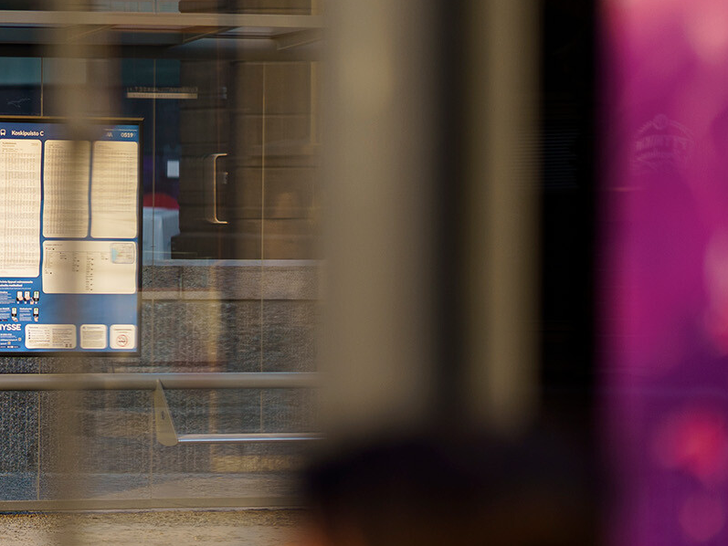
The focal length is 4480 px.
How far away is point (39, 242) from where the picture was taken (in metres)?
20.6

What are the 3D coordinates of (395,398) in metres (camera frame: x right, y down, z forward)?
(0.03, 0.11, 3.94)

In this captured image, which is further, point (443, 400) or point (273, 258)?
point (273, 258)

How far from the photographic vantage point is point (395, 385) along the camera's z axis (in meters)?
3.94

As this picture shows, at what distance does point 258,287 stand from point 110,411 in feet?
1.02

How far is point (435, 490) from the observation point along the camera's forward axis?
8.05 ft

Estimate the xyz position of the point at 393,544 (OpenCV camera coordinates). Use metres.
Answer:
(0.02, 0.15, 2.46)

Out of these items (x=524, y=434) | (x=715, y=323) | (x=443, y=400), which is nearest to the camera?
(x=524, y=434)

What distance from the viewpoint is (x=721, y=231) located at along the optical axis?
4.74 metres

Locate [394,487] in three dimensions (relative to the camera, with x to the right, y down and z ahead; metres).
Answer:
(0.02, 0.12, 2.47)

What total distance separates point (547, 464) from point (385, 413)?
142 centimetres

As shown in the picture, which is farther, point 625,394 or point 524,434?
point 625,394

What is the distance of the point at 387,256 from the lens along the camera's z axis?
3.98 m

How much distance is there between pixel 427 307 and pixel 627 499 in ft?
2.45

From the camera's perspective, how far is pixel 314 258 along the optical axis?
4.49m

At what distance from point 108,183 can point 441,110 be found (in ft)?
3.82

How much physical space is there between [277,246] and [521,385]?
763 mm

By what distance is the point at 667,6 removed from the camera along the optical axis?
4708mm

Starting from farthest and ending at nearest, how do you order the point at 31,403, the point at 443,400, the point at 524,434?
the point at 31,403, the point at 443,400, the point at 524,434

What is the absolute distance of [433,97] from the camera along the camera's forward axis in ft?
13.2

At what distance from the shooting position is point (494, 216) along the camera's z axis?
4104 millimetres

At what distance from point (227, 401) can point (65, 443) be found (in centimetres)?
85
